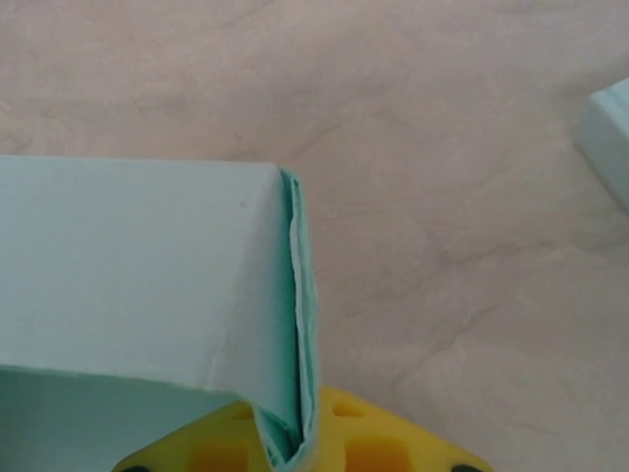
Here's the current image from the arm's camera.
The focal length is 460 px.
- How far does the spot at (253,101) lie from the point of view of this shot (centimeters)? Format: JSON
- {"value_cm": 31.2}
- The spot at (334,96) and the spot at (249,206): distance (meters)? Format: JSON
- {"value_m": 0.234}
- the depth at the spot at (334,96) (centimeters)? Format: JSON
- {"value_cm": 29.5}
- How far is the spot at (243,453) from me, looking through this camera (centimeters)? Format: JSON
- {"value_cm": 6.9}
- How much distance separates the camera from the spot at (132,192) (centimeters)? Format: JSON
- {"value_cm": 8.0}
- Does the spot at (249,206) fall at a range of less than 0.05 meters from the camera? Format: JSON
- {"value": false}
